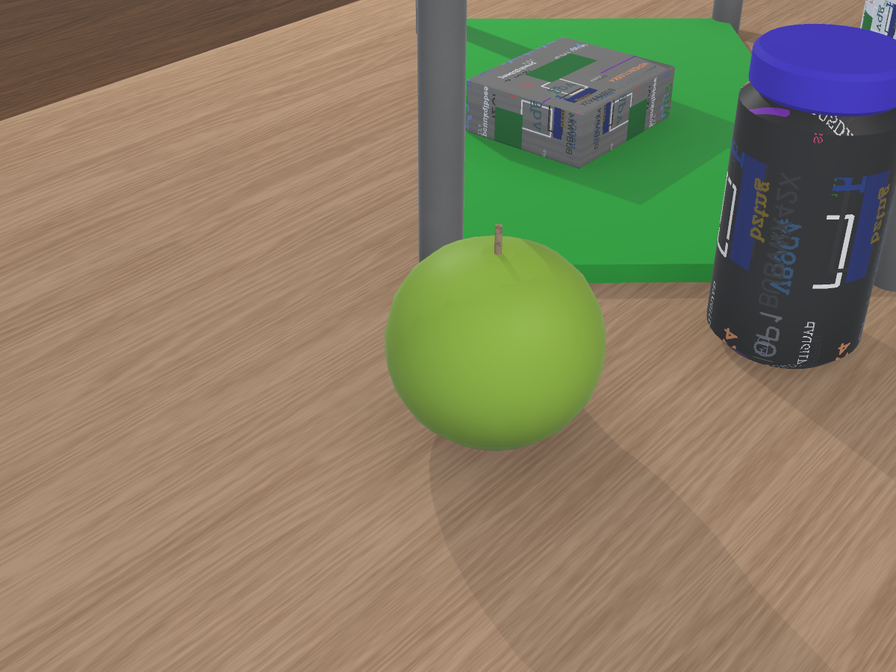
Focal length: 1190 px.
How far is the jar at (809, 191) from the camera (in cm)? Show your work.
Physical span ≈ 12.8 cm
Endpoints: (783, 367), (834, 24)
Apparent span = √((834 − 783)² + (367 − 24)²) = 347 px
Depth = focal length × physical span ÷ apparent span = 1190 × 12.8 ÷ 347 = 43.9 cm
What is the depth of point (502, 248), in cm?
39.7
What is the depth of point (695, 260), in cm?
51.7
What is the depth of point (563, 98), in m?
0.594
